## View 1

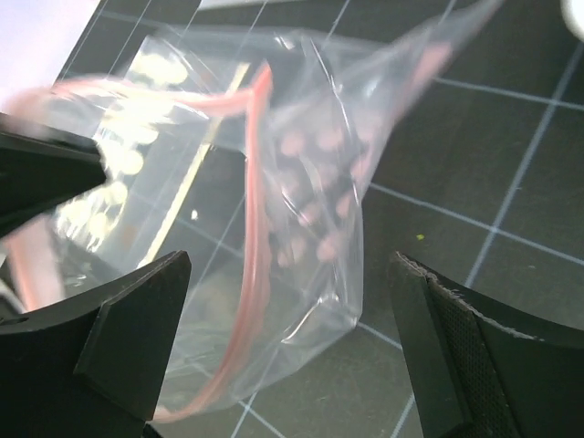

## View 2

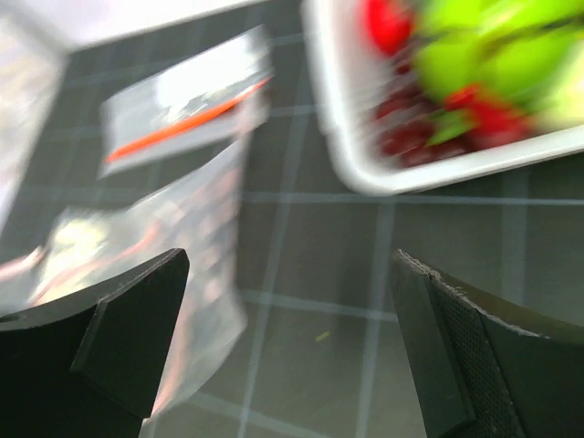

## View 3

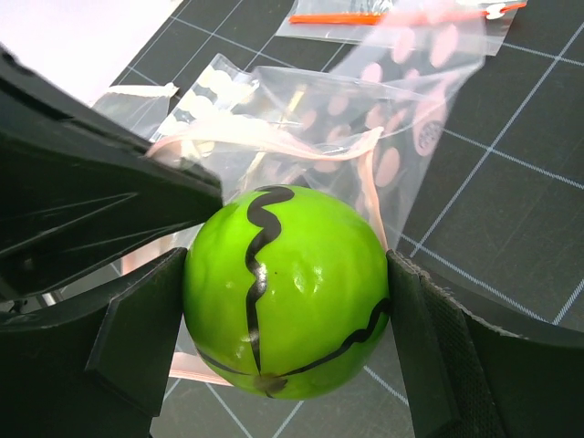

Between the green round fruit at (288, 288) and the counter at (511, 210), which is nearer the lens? The green round fruit is closer.
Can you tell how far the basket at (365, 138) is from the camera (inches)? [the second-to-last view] Somewhere near 10.6 in.
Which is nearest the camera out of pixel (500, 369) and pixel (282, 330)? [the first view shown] Going with pixel (500, 369).
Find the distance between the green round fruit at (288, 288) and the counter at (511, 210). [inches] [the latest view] Roughly 10.1 in in a straight line.
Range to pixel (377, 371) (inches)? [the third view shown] About 11.1 in from the camera.
